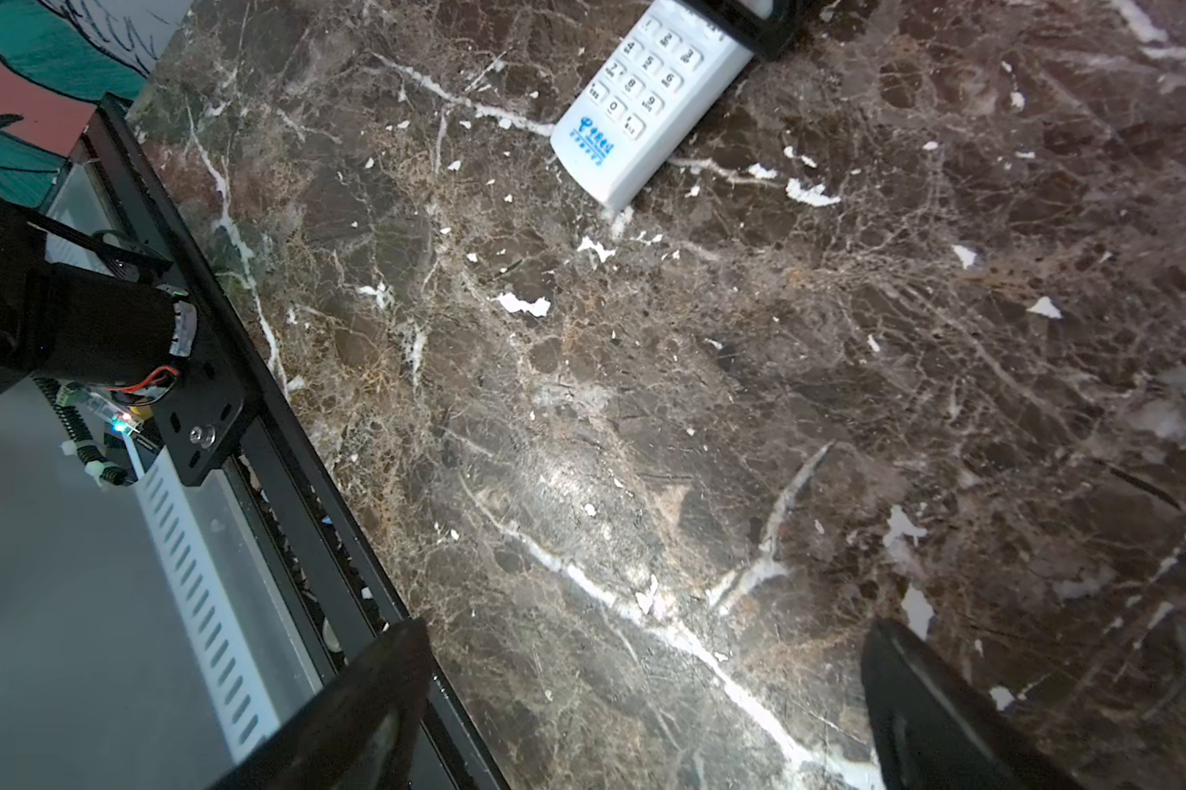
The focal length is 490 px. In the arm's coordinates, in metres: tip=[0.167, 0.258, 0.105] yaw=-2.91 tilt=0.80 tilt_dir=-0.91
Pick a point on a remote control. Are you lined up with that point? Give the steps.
Remote control: at (674, 63)
Going straight down, the gripper lands at: (738, 577)
Gap right in the image ≈ -0.010 m
Gap up in the image ≈ 0.188 m
Image right, in the arm's axes = (cos(yaw), sin(yaw)) = (cos(-2.91), sin(-2.91)) = (-0.973, -0.230)
Image up, in the arm's axes = (-sin(yaw), cos(yaw)) = (0.230, -0.973)
Move = gap right × image right + gap up × image up = -0.010 × (-0.973, -0.230) + 0.188 × (0.230, -0.973) = (0.053, -0.181) m
Target = tip + move = (0.167, 0.258) + (0.053, -0.181) = (0.220, 0.077) m
Length of the move = √(0.053² + (-0.181)²) = 0.189 m
Lined up (within 0.02 m)? 0.189 ≥ 0.02, so no
